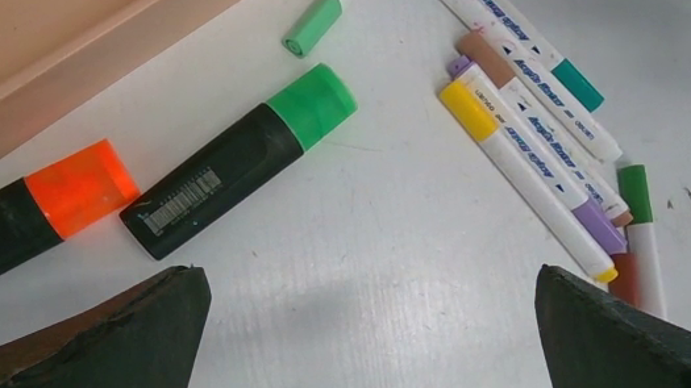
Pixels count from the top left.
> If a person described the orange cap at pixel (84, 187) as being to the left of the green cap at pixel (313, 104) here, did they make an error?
no
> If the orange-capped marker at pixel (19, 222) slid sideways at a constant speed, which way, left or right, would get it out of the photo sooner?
left
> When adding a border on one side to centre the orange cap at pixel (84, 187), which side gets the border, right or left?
left
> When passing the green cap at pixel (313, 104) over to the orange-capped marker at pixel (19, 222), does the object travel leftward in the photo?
yes
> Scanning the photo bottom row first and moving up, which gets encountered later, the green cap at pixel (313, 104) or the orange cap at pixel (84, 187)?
the green cap
